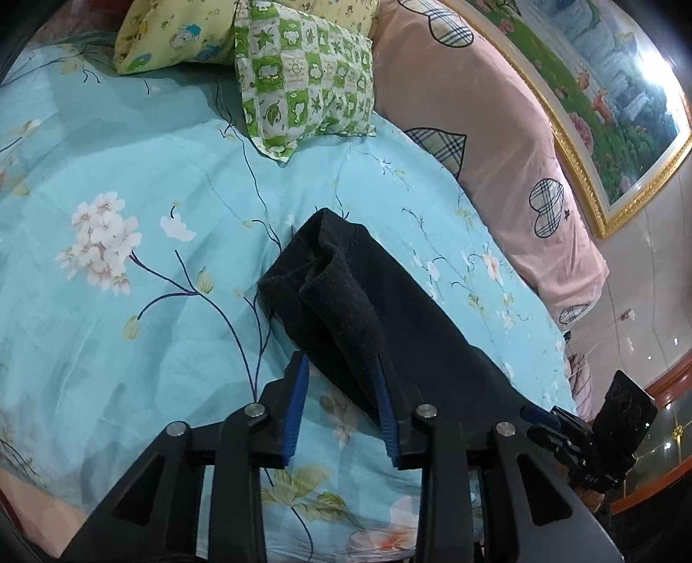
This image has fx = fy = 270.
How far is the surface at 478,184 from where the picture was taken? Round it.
0.59 m
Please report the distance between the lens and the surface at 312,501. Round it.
0.13 m
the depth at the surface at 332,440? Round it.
0.15 m
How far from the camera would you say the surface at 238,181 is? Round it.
0.21 m
